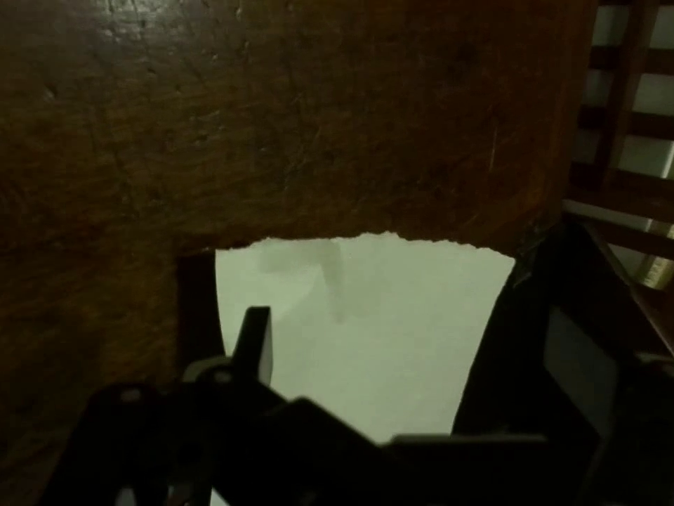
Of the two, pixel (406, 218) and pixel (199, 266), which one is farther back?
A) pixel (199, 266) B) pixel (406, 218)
B) pixel (406, 218)
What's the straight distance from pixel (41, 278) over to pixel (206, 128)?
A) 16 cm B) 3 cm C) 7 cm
C) 7 cm
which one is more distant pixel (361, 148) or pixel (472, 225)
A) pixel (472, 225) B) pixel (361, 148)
A) pixel (472, 225)
